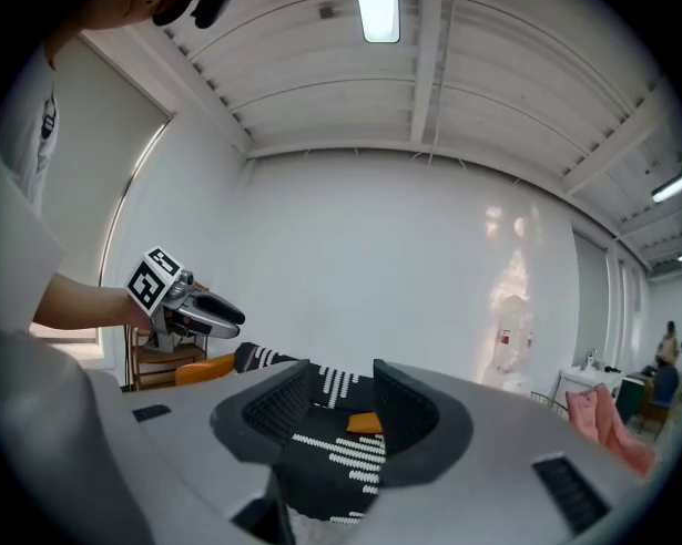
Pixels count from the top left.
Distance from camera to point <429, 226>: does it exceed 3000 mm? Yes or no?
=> No
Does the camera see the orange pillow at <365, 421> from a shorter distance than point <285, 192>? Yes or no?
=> Yes
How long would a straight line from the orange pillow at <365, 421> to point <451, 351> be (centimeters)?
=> They're about 80.5 cm apart.
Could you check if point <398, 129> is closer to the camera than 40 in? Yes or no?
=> No
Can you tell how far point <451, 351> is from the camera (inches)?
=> Roughly 41.7 in from the viewpoint.
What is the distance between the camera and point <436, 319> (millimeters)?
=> Its depth is about 1133 mm.
